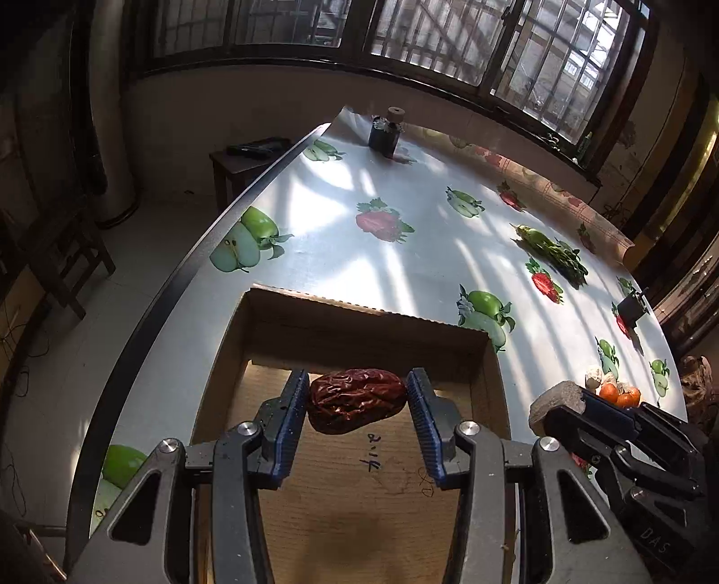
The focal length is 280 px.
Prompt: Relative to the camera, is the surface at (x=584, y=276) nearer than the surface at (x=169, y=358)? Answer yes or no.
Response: No.

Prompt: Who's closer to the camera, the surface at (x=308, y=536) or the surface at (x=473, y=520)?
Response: The surface at (x=473, y=520).

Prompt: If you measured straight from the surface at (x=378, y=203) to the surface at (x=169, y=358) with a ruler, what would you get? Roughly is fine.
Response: About 31 cm.

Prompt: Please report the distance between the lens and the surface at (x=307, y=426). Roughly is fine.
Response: About 17 cm.

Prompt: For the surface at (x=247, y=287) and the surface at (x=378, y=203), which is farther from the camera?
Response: The surface at (x=378, y=203).

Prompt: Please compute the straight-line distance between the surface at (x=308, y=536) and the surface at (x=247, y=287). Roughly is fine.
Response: About 20 cm.

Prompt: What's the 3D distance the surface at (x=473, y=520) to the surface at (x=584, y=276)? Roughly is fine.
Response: About 58 cm.

